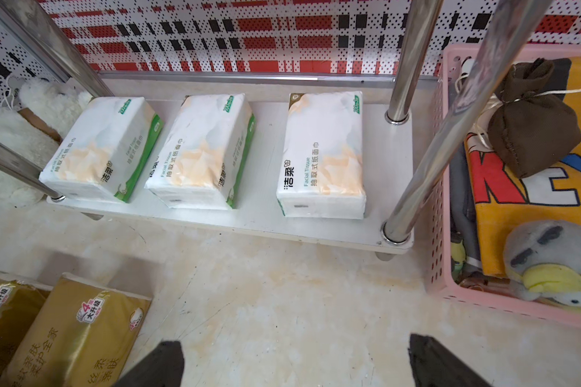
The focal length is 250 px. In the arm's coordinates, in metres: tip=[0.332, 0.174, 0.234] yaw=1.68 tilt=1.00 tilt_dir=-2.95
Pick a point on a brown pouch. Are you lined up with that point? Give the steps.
Brown pouch: pixel (534, 130)
Going straight down, the gripper lands at: (321, 368)
Error right in the image ≈ 0.235 m
Error up in the image ≈ 0.201 m
Image right, in the arm's axes = (cos(yaw), sin(yaw)) = (cos(1.68), sin(1.68)) = (-0.109, 0.994)
Image up, in the arm's axes = (-sin(yaw), cos(yaw)) = (-0.994, -0.109)
Move = error right × image right + error up × image up = 0.235 × (-0.109, 0.994) + 0.201 × (-0.994, -0.109) = (-0.225, 0.212) m
Goal = tip + move = (0.332, 0.174) + (-0.225, 0.212) = (0.107, 0.386) m
Distance to move = √((-0.225)² + 0.212²) = 0.309 m
Lined up (within 0.02 m)? 0.309 ≥ 0.02, so no
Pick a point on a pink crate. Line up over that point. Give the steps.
Pink crate: pixel (495, 301)
Going straight down, the gripper lands at: (321, 368)
Error right in the image ≈ 0.159 m
Error up in the image ≈ 0.048 m
Image right, in the arm's axes = (cos(yaw), sin(yaw)) = (cos(1.68), sin(1.68)) = (-0.109, 0.994)
Image up, in the arm's axes = (-sin(yaw), cos(yaw)) = (-0.994, -0.109)
Move = error right × image right + error up × image up = 0.159 × (-0.109, 0.994) + 0.048 × (-0.994, -0.109) = (-0.065, 0.153) m
Goal = tip + move = (0.332, 0.174) + (-0.065, 0.153) = (0.267, 0.327) m
Distance to move = √((-0.065)² + 0.153²) = 0.166 m
Lined up to begin with (within 0.02 m)? 0.166 ≥ 0.02, so no
